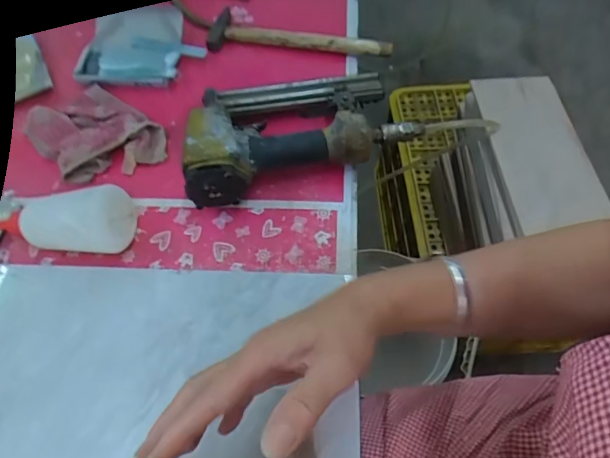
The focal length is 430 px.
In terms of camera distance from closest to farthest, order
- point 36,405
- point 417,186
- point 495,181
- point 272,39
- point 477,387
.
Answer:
1. point 36,405
2. point 477,387
3. point 272,39
4. point 495,181
5. point 417,186

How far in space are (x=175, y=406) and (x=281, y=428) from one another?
84 millimetres

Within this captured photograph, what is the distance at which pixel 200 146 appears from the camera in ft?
1.37

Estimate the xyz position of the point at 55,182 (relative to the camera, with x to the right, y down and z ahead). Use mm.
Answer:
(-283, -53, 486)

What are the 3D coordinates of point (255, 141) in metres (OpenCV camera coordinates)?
(-0.051, -0.091, 0.443)

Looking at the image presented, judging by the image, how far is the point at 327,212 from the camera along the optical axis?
1.471ft

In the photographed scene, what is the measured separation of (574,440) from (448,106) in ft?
3.07

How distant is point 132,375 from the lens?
0.36 metres

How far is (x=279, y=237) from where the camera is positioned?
0.44 m

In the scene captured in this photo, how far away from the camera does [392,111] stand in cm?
110.6

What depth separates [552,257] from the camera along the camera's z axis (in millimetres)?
300

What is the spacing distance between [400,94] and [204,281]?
81.0 centimetres

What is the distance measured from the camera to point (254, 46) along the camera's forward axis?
58.5cm

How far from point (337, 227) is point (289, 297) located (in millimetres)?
90

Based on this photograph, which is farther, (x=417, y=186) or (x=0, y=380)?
(x=417, y=186)

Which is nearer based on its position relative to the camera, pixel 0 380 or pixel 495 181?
pixel 0 380

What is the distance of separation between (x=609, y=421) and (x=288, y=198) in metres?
0.33

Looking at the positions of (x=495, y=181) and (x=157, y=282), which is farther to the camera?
(x=495, y=181)

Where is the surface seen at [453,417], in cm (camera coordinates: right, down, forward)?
(14.5, 18.3, 41.6)

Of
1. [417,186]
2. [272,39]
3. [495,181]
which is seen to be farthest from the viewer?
[417,186]

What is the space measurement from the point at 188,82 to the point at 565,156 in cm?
58.5

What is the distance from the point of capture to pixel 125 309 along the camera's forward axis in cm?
38.5

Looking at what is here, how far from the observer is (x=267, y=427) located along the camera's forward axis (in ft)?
0.74
